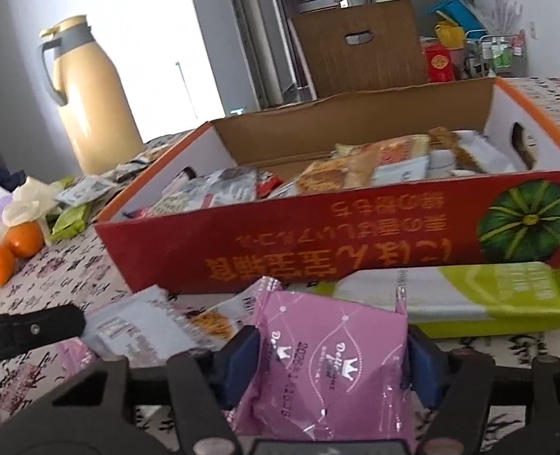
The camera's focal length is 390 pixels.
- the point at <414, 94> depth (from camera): 14.2 inches
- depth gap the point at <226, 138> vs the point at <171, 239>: 7.9 inches
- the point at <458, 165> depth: 11.2 inches
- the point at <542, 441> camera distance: 1.7 inches
